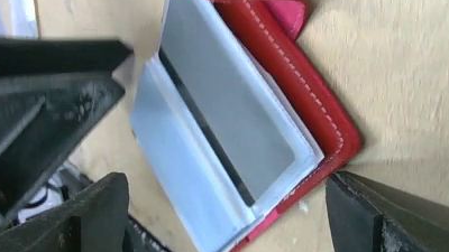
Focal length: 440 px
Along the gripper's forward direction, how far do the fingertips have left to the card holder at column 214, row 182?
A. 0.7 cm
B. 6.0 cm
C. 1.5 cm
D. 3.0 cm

D

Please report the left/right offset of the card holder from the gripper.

0.6 cm left

